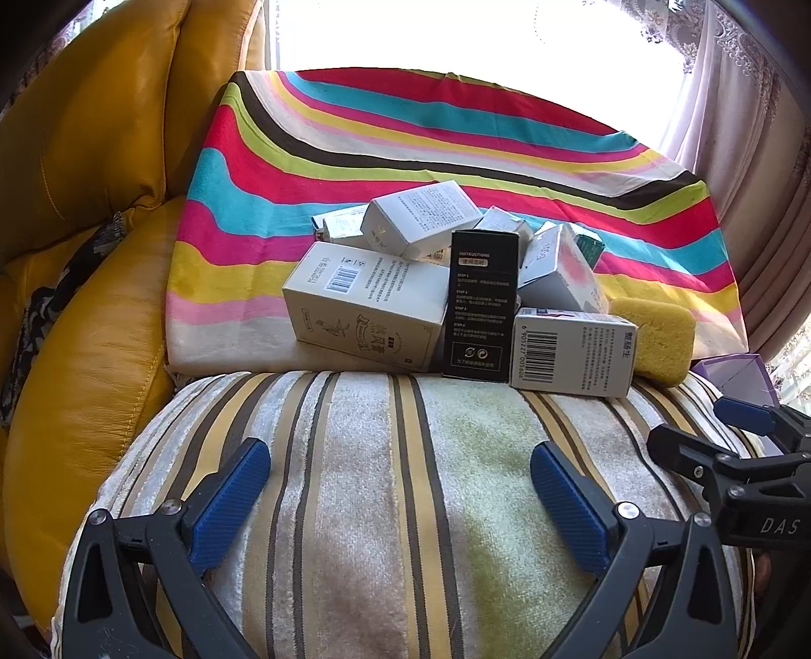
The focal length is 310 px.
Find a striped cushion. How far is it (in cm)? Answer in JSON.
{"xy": [406, 482], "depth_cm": 9.7}
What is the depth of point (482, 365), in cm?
16.8
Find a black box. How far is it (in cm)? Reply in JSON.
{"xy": [482, 304], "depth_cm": 16.3}
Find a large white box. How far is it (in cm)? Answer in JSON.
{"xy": [365, 304], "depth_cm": 16.7}
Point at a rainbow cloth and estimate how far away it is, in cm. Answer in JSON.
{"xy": [406, 152], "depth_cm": 43.8}
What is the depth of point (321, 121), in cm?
41.1
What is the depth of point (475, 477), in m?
0.100
